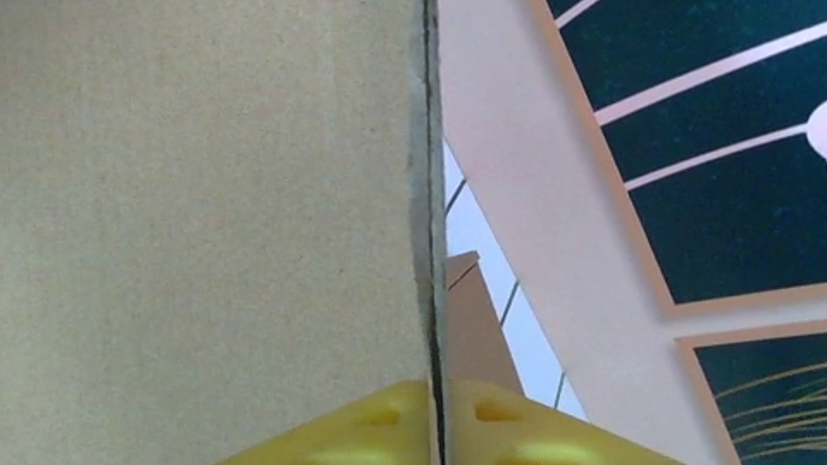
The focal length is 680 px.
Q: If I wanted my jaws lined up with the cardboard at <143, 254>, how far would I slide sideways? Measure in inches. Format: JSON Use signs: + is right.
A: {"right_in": -3.4}
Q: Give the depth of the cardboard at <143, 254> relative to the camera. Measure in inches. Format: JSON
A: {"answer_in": 8.1}
